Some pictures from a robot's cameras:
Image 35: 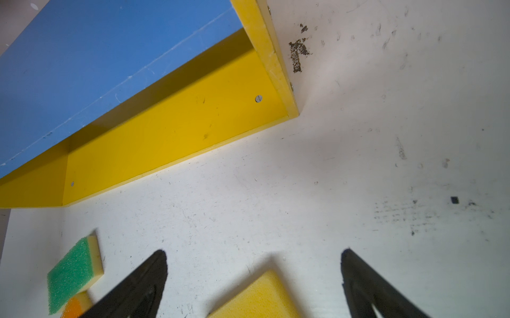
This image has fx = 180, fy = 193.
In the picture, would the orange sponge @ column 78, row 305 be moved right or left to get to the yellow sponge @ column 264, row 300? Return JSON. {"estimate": "right"}
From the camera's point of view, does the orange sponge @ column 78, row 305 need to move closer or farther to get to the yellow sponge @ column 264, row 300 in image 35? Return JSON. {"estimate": "closer"}
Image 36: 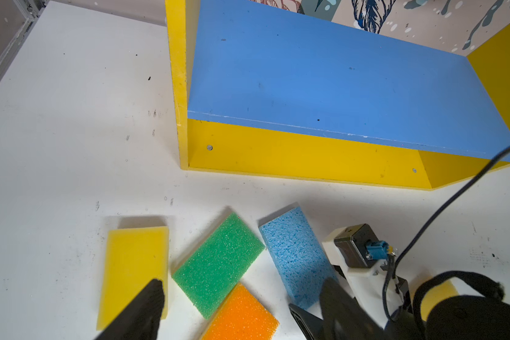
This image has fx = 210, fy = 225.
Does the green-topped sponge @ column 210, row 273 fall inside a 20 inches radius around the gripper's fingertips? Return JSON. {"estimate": true}
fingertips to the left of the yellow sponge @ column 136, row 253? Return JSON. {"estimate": false}
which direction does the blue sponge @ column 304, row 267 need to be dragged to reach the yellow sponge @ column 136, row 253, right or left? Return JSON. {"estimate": "left"}
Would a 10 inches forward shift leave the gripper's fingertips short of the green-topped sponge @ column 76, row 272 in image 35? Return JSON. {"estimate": false}
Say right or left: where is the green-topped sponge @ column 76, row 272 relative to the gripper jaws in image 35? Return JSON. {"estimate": "left"}
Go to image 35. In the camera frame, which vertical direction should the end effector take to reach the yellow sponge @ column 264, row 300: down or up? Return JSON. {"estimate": "down"}
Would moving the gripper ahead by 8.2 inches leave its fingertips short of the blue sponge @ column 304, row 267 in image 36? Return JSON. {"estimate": false}
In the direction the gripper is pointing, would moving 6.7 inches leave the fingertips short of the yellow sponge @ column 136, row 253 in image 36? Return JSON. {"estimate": false}
